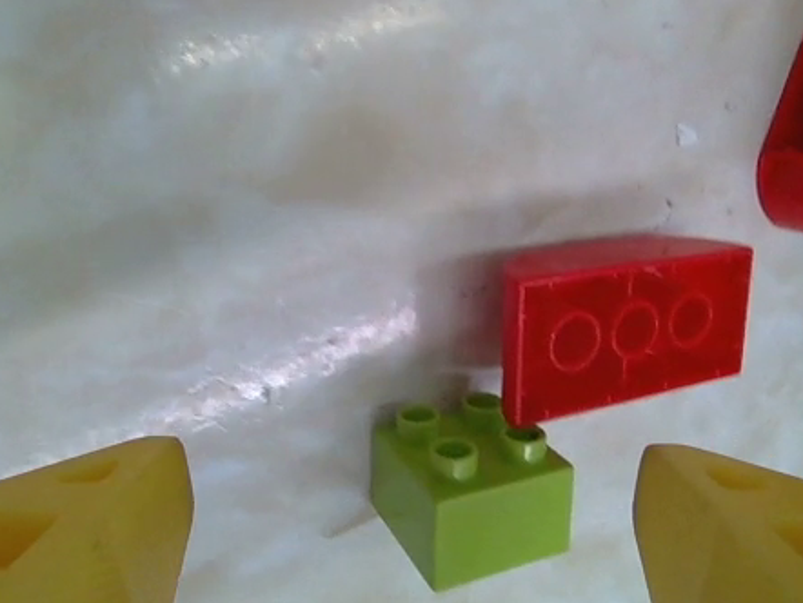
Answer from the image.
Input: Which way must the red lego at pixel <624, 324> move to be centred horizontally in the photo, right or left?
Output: left
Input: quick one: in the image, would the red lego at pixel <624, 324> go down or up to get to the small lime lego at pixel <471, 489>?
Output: down
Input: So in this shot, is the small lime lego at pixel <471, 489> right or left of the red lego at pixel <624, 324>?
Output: left
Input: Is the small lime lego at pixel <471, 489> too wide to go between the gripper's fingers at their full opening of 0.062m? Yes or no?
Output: no
